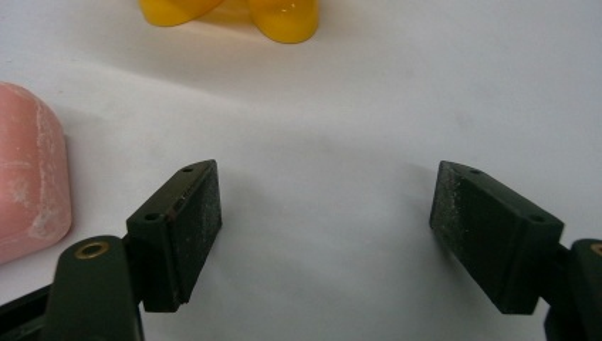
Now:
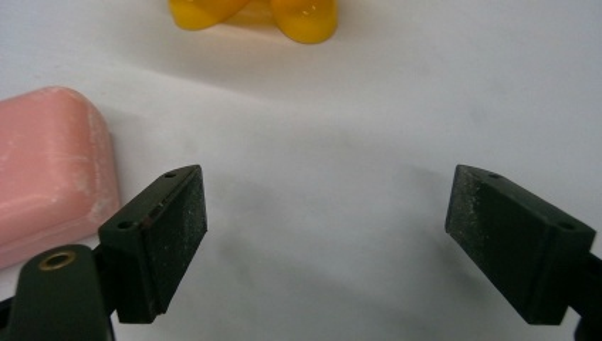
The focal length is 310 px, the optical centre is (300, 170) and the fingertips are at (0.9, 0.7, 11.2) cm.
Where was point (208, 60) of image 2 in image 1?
[179, 58]
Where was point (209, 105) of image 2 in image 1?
[179, 107]
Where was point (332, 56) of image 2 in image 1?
[313, 56]
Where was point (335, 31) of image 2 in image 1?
[316, 31]
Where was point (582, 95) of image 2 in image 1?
[569, 101]
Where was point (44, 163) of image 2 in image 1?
out of view
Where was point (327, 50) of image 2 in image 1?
[307, 50]
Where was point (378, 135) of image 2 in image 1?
[361, 140]
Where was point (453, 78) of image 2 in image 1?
[438, 82]
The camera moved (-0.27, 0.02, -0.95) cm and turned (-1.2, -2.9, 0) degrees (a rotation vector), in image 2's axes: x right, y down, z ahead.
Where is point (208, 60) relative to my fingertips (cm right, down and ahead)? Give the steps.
Same point in image 1: (179, 58)
Lens distortion: small
With the camera's turn undone = (179, 58) rotated by (1.2, 2.9, 0) degrees = (196, 53)
Shift in x = 196 − 208 = -12 px
Pixels from centre = 196 − 300 = -104 px
Depth = (focal length × move right − pixels from centre × move ahead) / shift = (310 × (-0.27) − (-104) × (-0.95)) / (-12) = (-83.7 − 98.8) / (-12) = -182.5 / (-12) = 15.2 cm
Right of the camera = (x − centre x) × depth / focal length = (208 − 300) × 15.2 / 310 = -4.5 cm
Down from the camera = (y − centre y) × depth / focal length = (60 − 170) × 15.2 / 310 = -5.4 cm
Offset = (right, down, depth) − fingertips = (-4.5, -5.4, 15.2) − (0.9, 0.7, 11.2) = (-5.4, -6.1, 4.0) cm
Between the fingers? no
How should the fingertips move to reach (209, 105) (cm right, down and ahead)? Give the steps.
Same point in image 1: (179, 107)
Lens distortion: small
With the camera's turn undone = (179, 107) rotated by (1.2, 2.9, 0) degrees = (196, 101)
Shift in x = 196 − 209 = -13 px
Pixels from centre = 196 − 300 = -104 px
Depth = (focal length × move right − pixels from centre × move ahead) / shift = (310 × (-0.27) − (-104) × (-0.95)) / (-13) = (-83.7 − 98.8) / (-13) = -182.5 / (-13) = 14.0 cm
Right of the camera = (x − centre x) × depth / focal length = (209 − 300) × 14.0 / 310 = -4.1 cm
Down from the camera = (y − centre y) × depth / focal length = (105 − 170) × 14.0 / 310 = -2.9 cm
Offset = (right, down, depth) − fingertips = (-4.1, -2.9, 14.0) − (0.9, 0.7, 11.2) = (-5.0, -3.6, 2.8) cm
Between the fingers? no
